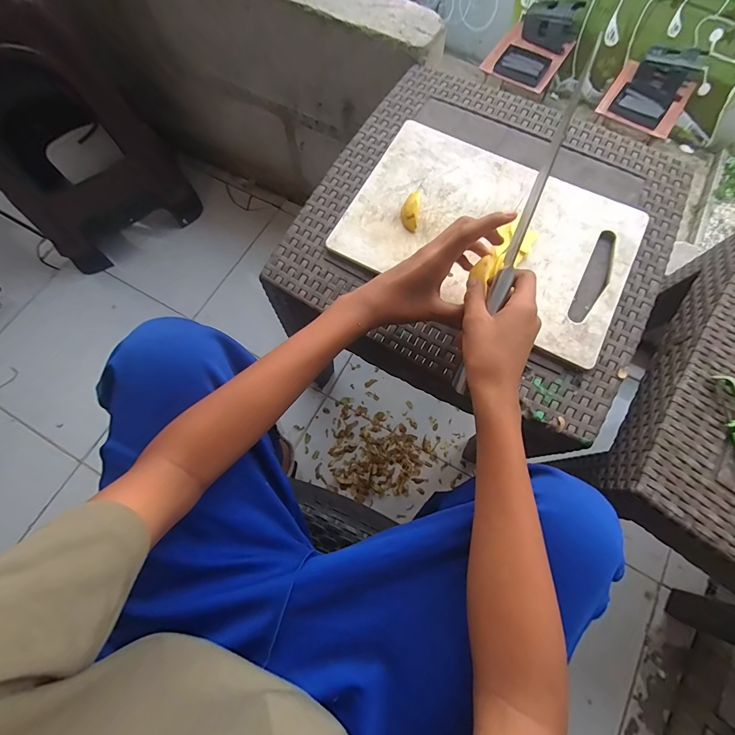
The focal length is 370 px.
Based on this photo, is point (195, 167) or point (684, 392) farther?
point (195, 167)

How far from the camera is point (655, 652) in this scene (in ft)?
2.38

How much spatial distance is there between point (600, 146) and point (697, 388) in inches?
14.03

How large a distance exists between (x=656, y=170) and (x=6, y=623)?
2.516 feet

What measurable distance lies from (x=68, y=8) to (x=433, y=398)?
1.01 meters

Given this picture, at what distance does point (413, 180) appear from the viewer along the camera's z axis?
0.48 metres

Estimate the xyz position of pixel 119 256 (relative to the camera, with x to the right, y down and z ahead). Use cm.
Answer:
(-65.7, -29.5, 97.4)

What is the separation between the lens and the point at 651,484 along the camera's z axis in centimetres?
38.8

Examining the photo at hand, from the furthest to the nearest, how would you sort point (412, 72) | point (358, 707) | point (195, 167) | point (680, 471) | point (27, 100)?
1. point (195, 167)
2. point (27, 100)
3. point (412, 72)
4. point (680, 471)
5. point (358, 707)

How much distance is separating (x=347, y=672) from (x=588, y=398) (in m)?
0.37

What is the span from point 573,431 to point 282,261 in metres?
0.39

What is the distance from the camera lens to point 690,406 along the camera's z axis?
1.347ft

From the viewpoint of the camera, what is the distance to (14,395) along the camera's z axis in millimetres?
935

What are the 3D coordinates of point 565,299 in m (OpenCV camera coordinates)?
(0.235, -0.080, 0.436)

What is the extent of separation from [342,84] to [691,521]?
32.66 inches

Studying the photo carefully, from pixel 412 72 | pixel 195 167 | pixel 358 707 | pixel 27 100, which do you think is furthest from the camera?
pixel 195 167

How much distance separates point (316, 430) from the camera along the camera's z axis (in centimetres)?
84.9

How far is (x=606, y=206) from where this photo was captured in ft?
1.56

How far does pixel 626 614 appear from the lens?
2.441ft

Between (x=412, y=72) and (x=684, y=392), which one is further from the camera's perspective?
(x=412, y=72)

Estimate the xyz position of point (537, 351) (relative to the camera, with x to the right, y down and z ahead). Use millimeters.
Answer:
(199, -19, 429)

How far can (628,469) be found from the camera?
41.7 centimetres

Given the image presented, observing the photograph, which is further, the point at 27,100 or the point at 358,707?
the point at 27,100
